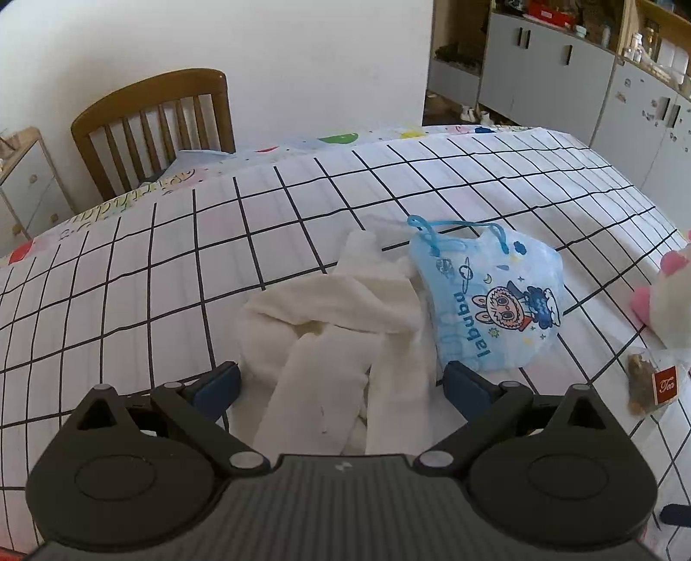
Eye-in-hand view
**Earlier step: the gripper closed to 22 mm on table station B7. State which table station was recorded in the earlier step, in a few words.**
Station B7

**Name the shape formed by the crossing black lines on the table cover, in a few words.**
Four-sided grid cells

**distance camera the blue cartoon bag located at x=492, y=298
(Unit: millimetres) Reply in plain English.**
The camera sees the blue cartoon bag located at x=492, y=298 at a depth of 171 millimetres.

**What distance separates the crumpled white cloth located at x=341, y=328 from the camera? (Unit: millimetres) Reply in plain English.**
Looking through the camera, the crumpled white cloth located at x=341, y=328 is about 150 millimetres away.

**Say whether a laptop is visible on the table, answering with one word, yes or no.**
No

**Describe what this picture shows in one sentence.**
A black two-fingered gripper reaches over a table with a grid-patterned cover, where a crumpled off-white cloth or glove lies beside a light blue item with a cartoon character on it.

